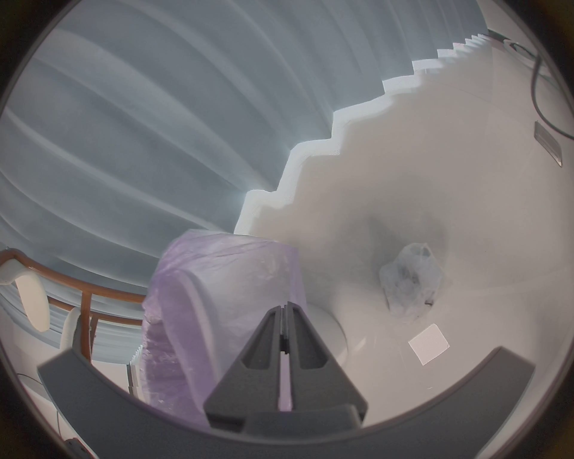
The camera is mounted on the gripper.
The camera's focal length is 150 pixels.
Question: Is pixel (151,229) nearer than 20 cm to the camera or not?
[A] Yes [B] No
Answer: B

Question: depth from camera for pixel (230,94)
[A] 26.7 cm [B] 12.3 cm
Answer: A

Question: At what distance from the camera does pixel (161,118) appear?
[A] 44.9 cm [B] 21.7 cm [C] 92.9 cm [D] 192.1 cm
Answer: B

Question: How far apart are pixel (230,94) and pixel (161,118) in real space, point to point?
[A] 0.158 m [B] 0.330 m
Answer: A

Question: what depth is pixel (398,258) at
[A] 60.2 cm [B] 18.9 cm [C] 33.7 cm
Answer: B

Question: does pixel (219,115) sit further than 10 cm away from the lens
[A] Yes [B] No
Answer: A

